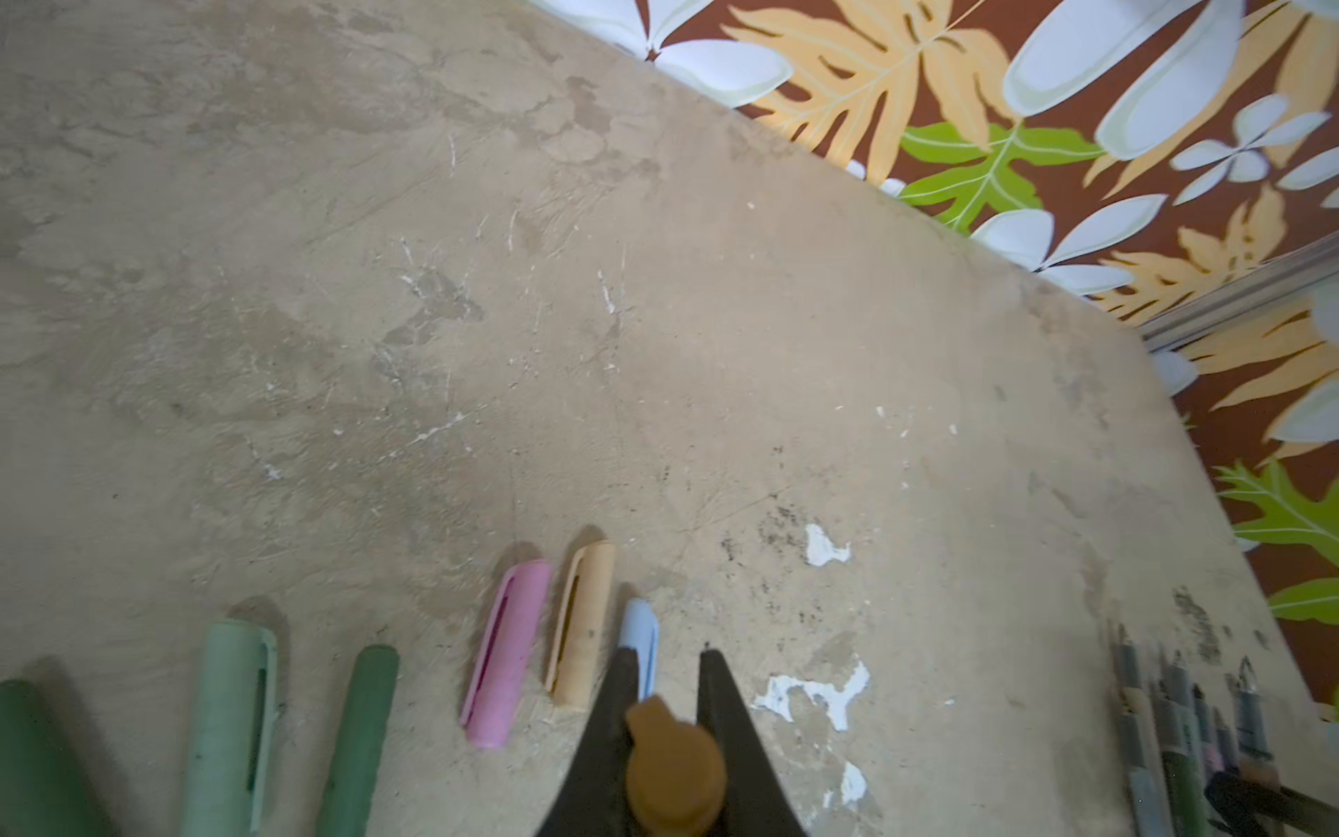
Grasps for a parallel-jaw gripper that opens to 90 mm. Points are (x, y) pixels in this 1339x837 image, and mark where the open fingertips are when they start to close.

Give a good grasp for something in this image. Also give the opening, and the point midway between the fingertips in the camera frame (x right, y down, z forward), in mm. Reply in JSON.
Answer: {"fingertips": [[482, 771], [527, 541]], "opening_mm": 72, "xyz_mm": [-59, 80, 173]}

